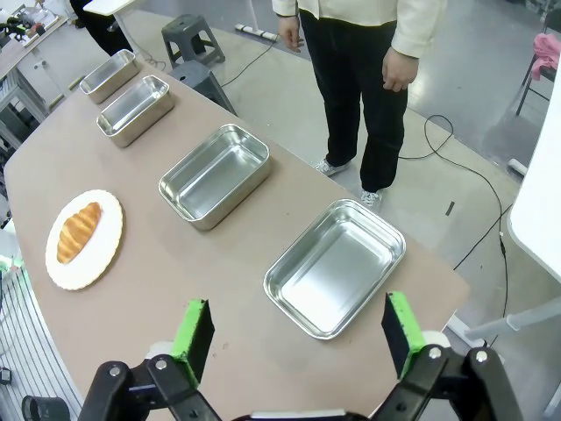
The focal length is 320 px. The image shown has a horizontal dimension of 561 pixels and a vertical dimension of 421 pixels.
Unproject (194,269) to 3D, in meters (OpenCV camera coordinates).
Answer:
(-0.144, 0.087, 0.505)

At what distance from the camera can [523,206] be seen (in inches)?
17.87

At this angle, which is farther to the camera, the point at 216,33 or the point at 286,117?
the point at 216,33

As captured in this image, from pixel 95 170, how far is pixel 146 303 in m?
0.38

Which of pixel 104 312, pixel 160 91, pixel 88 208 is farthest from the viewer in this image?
pixel 160 91

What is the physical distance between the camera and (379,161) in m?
1.22

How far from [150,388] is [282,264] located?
357mm

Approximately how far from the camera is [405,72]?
0.69m

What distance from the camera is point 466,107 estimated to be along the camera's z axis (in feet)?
5.47

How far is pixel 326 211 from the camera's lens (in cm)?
45.2

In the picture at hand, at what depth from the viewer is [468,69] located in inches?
71.60

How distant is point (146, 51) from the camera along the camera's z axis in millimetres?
2572

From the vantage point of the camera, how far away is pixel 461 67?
1.84m

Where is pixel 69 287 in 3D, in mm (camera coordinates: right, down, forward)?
(-413, 137, 511)

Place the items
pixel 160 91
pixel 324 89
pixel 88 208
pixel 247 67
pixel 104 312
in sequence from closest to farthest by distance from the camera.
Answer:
pixel 104 312 → pixel 88 208 → pixel 160 91 → pixel 324 89 → pixel 247 67

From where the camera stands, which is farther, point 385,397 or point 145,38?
point 145,38

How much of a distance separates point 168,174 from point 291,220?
233 millimetres

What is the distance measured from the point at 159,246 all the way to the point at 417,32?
0.71 meters

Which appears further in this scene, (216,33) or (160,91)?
(216,33)

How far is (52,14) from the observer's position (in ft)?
4.45

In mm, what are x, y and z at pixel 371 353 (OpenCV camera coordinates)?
(126, 190, 402)

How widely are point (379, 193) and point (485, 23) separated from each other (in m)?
2.23

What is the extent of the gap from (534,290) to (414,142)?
1012 mm
